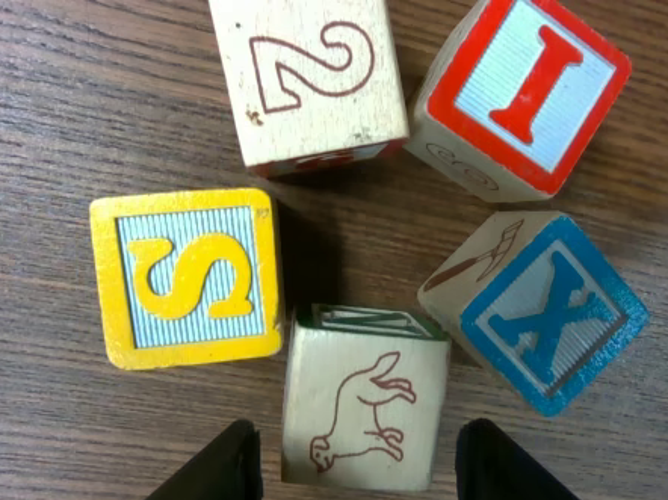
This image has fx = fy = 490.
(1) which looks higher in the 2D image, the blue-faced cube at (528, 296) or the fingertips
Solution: the blue-faced cube at (528, 296)
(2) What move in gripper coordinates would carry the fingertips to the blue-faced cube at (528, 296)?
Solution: 31 mm to the right, 28 mm up, 10 mm forward
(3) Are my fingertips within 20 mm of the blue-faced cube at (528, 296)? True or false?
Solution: false
